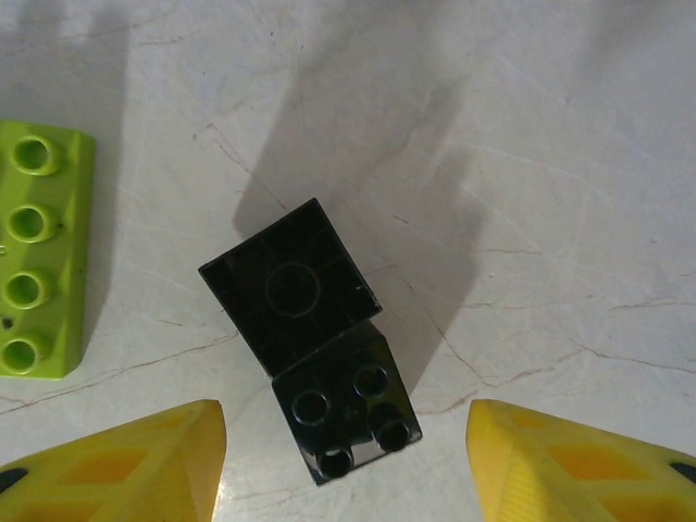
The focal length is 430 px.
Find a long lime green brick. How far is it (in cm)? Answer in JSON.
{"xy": [47, 162], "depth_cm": 9.8}
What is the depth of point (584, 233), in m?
0.14
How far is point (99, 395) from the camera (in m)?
0.12
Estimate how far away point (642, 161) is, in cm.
13.7
